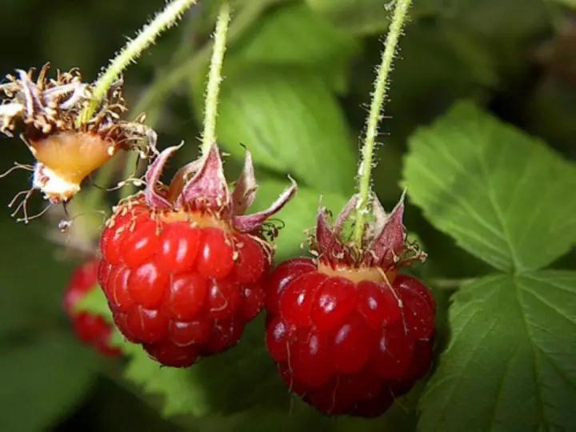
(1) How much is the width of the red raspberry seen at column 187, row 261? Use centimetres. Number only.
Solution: 1.4
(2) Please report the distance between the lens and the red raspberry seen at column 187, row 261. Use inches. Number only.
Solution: 4.6
